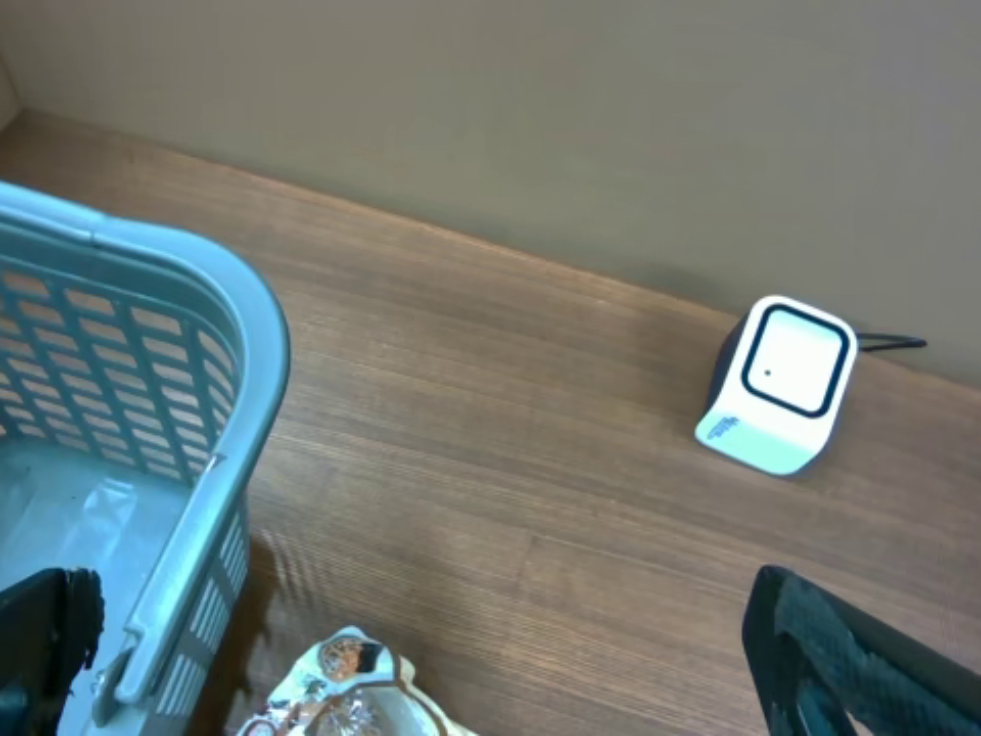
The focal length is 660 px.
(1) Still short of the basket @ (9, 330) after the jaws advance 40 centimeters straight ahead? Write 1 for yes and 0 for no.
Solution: 0
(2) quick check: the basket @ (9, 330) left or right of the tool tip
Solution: left
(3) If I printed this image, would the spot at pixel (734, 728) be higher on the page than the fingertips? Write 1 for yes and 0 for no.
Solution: 0
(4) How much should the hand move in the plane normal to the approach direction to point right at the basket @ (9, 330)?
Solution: left 22.8 centimeters, then down 7.0 centimeters
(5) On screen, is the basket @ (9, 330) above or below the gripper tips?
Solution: above
